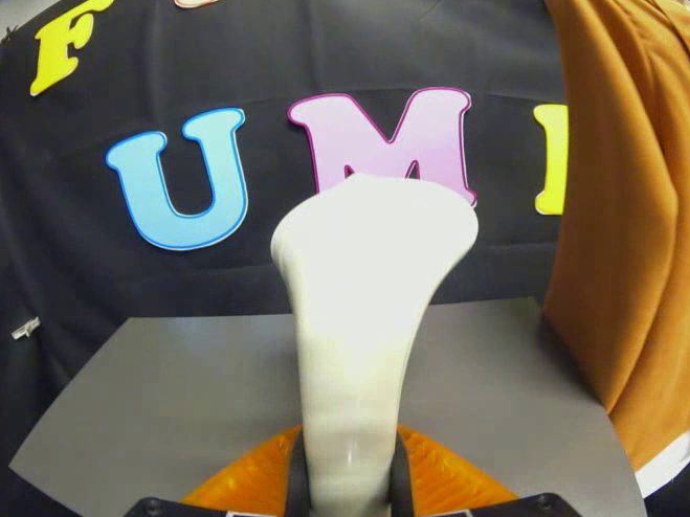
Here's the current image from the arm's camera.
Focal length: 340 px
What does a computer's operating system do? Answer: It manages the computer's hardware and lets other programs run.
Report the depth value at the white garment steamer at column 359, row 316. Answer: About 12.4 centimetres.
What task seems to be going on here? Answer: The gripper seems to be holding a garment steamer, perhaps to steam the hanging cloth.
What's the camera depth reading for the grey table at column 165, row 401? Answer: The grey table at column 165, row 401 sits about 27.1 centimetres away.
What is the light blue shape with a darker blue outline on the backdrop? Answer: It is a cut-out letter U.
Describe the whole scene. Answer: A gripper with orange fingers holds a smooth white object with a wide, flared end above a grey surface. Behind it is a black cloth backdrop decorated with colourful letters. A brownish-orange cloth hangs down on the right.
